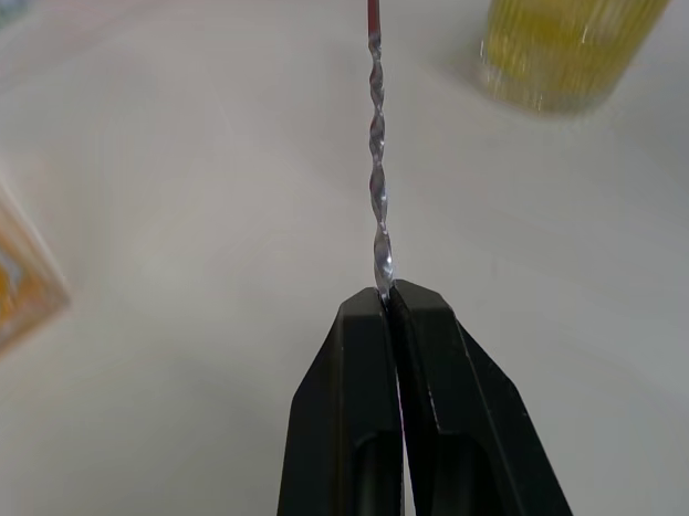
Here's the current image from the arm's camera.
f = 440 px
The spot at pixel (625,71) lies at roughly 0.195 m from the camera.
The distance between the camera and the spot at pixel (491,393) comes out to 0.063 m.
A string stretched from the spot at pixel (587,50) to the spot at pixel (491,393) would measure 0.176 m.
